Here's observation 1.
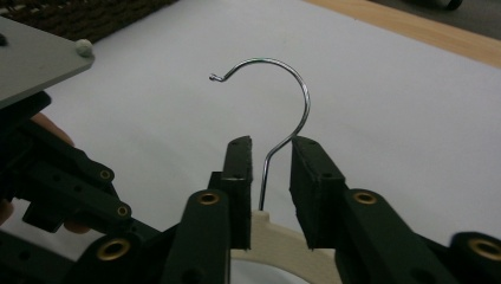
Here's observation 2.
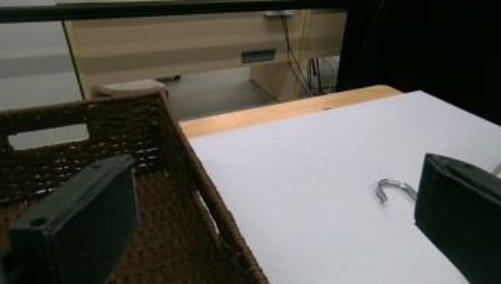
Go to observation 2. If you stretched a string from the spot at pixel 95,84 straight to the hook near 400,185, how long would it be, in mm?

It comes to 1347 mm.

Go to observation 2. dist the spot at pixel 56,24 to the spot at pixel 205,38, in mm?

I'd say 625 mm.

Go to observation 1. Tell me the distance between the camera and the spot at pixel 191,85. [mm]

Somewhere near 276 mm.

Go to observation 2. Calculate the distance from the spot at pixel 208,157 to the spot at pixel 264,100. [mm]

About 1612 mm, straight-line.

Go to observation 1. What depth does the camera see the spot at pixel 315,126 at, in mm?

240 mm from the camera.

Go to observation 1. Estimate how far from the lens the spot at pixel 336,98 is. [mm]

258 mm.

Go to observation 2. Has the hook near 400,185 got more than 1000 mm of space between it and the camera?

No

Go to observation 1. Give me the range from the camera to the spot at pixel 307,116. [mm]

About 246 mm from the camera.

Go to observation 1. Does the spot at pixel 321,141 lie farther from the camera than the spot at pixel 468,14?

No

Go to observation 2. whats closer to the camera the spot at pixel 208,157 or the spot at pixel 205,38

Going with the spot at pixel 208,157.

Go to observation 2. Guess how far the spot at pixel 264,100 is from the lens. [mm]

Estimated at 2040 mm.

